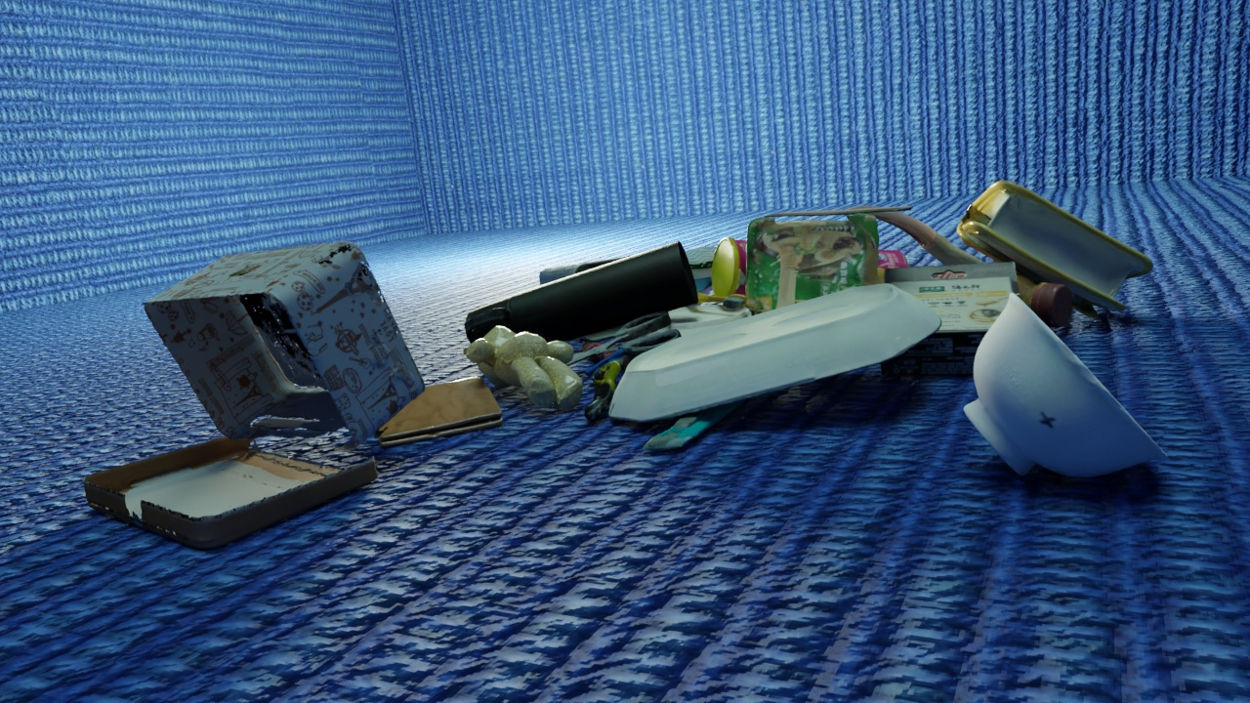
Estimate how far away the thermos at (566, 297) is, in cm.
94.2
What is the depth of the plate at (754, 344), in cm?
70.7
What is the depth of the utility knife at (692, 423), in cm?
67.5
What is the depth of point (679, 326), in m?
0.94
